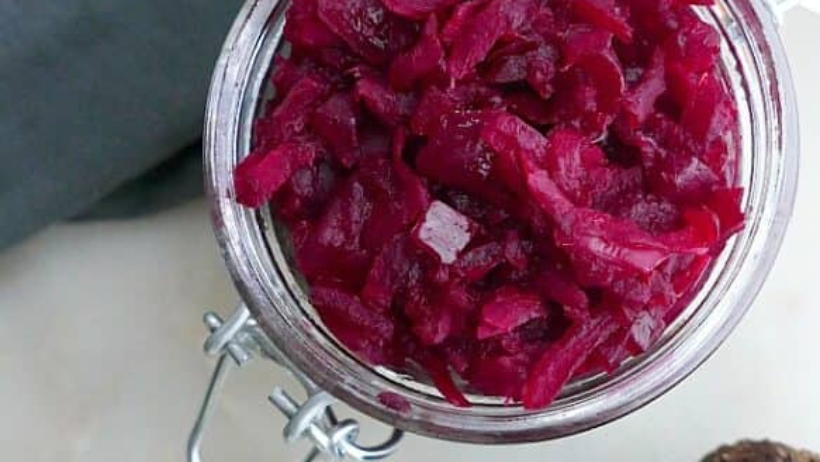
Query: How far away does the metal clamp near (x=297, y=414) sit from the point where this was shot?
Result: 0.333 meters.
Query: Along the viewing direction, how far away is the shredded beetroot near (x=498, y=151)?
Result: 0.293 meters.
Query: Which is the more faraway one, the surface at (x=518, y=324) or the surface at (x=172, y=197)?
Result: The surface at (x=172, y=197).
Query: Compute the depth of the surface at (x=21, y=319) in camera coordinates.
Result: 0.402 meters.
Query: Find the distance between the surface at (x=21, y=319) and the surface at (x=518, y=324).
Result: 0.147 meters.
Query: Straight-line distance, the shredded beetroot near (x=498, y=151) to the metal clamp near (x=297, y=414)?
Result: 0.069 meters.
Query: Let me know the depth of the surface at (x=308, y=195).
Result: 0.309 meters.
